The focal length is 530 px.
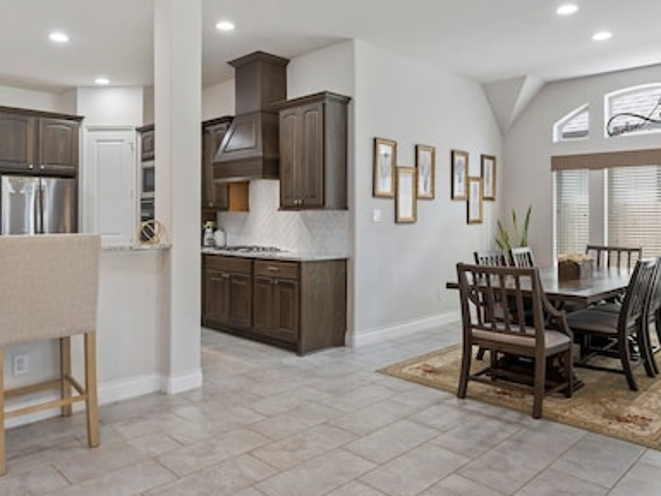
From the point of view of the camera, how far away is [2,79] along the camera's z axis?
21.3 feet

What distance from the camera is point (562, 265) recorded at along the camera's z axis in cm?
442

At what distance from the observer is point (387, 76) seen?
17.8 ft

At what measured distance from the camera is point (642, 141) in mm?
6049

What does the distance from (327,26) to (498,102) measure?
10.2 feet

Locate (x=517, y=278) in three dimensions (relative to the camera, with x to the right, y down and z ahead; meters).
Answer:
(1.15, 0.18, 3.31)

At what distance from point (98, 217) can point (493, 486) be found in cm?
615

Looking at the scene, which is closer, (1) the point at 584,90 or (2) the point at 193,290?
(2) the point at 193,290

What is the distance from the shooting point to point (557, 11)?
434cm

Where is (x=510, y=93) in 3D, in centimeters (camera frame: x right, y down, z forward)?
(228, -197, 666)

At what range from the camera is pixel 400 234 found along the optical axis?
564cm

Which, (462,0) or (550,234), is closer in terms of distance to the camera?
(462,0)

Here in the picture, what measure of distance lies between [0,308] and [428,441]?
2.31 metres

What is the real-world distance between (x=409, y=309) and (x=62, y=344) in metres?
3.55

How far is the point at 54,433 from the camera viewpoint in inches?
122

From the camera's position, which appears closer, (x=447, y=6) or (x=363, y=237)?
(x=447, y=6)

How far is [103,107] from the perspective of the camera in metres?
7.06

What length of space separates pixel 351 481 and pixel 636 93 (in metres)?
5.78

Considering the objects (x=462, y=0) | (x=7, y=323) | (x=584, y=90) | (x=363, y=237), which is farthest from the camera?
(x=584, y=90)

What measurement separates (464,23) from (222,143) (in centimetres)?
292

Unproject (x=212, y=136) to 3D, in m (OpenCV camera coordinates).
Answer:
(-1.43, -1.36, 6.30)

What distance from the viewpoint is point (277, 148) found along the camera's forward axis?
557 centimetres

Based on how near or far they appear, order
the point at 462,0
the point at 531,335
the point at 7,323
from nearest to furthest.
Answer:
the point at 7,323 < the point at 531,335 < the point at 462,0
